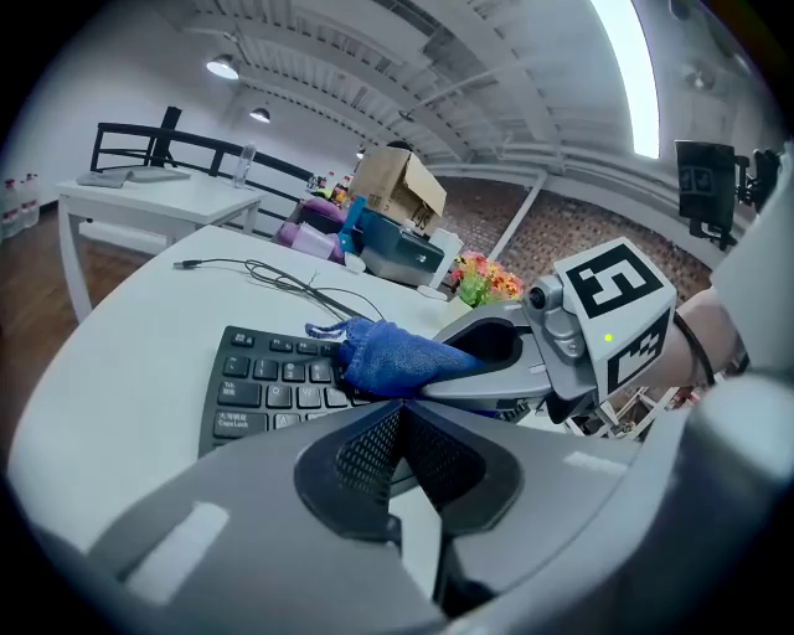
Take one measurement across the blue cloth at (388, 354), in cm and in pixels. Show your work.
True span ≈ 5.0 cm
Edge pixels: (373, 393), (399, 329)
Span in pixels = √((399 - 373)² + (393 - 329)²) = 69 px
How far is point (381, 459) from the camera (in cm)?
8.0
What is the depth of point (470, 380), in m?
0.125
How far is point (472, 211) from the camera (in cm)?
272.0
